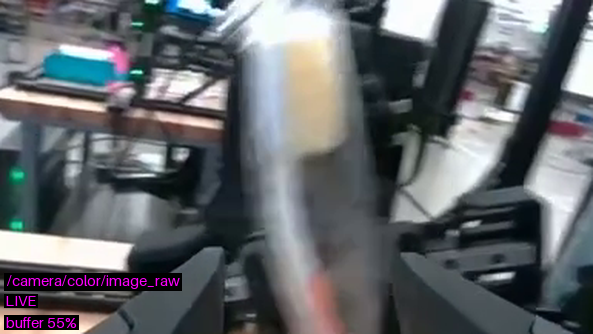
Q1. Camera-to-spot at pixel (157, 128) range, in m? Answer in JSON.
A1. {"answer_m": 1.62}

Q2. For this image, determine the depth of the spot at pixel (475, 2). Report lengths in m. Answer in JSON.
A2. {"answer_m": 5.40}

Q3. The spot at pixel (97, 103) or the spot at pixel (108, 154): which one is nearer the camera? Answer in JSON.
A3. {"answer": "spot at pixel (97, 103)"}

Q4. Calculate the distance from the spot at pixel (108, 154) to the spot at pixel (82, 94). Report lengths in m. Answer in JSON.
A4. {"answer_m": 1.14}

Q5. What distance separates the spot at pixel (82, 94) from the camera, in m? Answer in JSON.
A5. {"answer_m": 1.65}

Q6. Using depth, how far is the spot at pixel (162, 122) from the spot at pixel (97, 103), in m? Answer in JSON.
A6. {"answer_m": 0.22}

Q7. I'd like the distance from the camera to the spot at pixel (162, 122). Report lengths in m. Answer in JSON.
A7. {"answer_m": 1.62}

